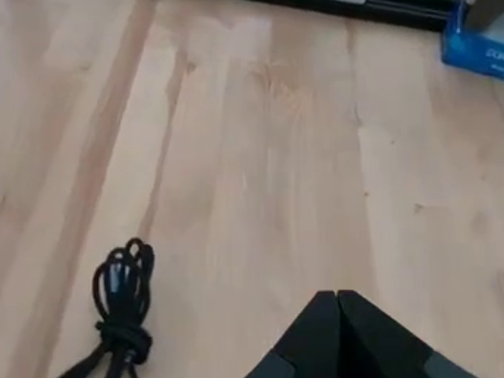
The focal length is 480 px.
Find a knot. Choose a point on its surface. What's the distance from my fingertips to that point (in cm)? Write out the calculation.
Where the fingertips would meet: at (332, 309), depth: about 10.9 cm
Knot: at (127, 336), depth: about 30.0 cm
Ahead = object depth - fingertip depth = 30.0 - 10.9 = 19.1 cm
Right of the fingertips: about -11.1 cm
Down from the fingertips: about 4.9 cm
Distance = sqrt(ahead^2 + right^2 + down^2) = sqrt(19.1^2 + (-11.1)^2 + 4.9^2) = 22.6 cm
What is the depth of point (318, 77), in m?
0.530
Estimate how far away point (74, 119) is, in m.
0.433
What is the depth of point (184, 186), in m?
0.412
